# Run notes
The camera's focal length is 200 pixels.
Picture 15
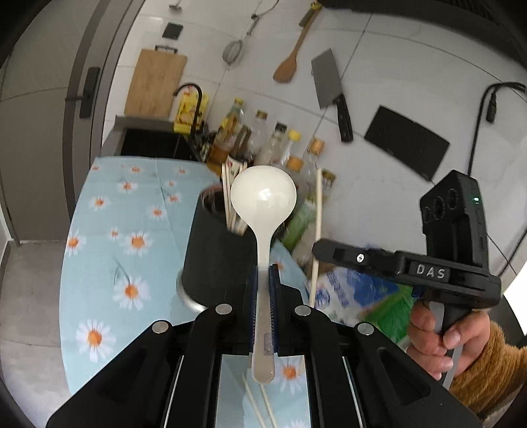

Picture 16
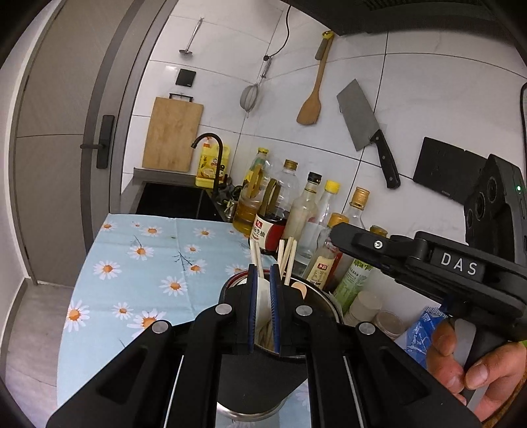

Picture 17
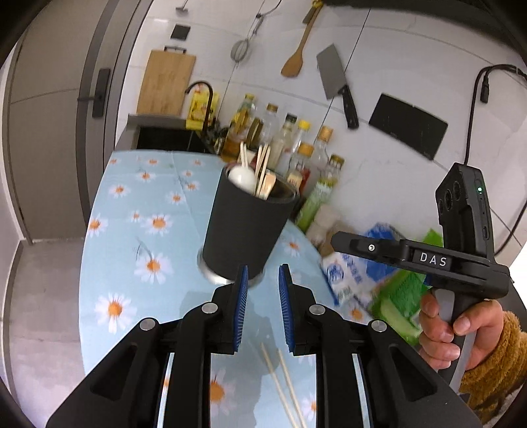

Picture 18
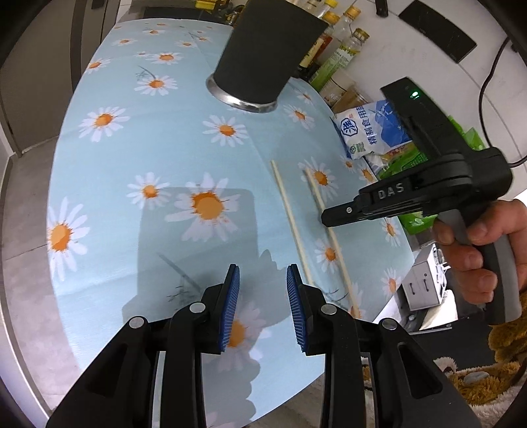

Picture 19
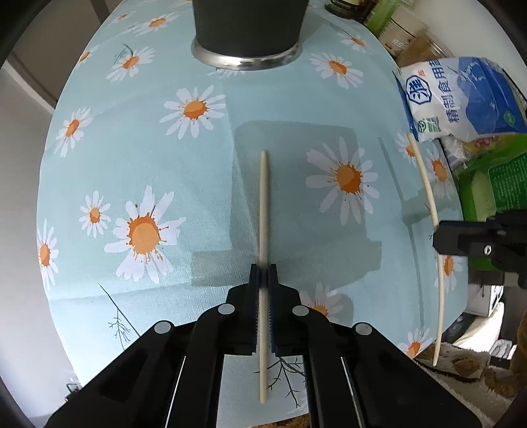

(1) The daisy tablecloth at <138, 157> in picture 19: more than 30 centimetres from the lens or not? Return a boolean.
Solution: False
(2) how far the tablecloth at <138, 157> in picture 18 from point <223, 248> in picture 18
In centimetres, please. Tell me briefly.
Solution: The distance is about 11.6 centimetres.
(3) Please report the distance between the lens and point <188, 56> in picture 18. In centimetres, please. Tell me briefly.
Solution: About 26.4 centimetres.
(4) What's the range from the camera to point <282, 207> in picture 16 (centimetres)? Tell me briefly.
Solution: 52.7 centimetres, roughly.
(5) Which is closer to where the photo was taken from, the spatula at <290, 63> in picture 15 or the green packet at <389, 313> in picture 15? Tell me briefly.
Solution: It looks like the green packet is nearer.
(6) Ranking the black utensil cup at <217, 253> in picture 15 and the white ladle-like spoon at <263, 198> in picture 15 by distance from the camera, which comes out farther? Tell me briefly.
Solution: Probably the black utensil cup.
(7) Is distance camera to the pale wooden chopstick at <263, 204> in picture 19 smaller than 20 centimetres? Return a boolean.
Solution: True
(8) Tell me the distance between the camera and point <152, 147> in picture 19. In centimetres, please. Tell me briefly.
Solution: Point <152, 147> in picture 19 sits about 13.2 centimetres away.
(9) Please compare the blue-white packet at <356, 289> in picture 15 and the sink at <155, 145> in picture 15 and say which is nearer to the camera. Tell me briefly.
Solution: The blue-white packet is closer.
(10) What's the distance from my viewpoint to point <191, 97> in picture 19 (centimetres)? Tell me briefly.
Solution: The camera is 14.1 centimetres from point <191, 97> in picture 19.
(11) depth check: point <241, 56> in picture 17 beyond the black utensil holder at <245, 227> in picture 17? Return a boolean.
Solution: True
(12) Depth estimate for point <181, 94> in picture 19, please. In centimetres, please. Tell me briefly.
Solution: Around 14.0 centimetres.
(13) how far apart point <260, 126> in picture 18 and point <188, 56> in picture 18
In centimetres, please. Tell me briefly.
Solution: Somewhere around 22.4 centimetres.
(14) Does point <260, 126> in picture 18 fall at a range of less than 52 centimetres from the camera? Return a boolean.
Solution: True
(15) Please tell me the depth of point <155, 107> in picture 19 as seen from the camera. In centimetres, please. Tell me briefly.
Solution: Somewhere near 13.6 centimetres.
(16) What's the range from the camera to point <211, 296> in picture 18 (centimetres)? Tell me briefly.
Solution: Somewhere near 9.1 centimetres.
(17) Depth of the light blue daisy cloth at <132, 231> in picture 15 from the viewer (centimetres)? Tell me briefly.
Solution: 33.5 centimetres.
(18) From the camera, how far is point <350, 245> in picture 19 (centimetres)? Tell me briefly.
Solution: Maybe 13.9 centimetres.
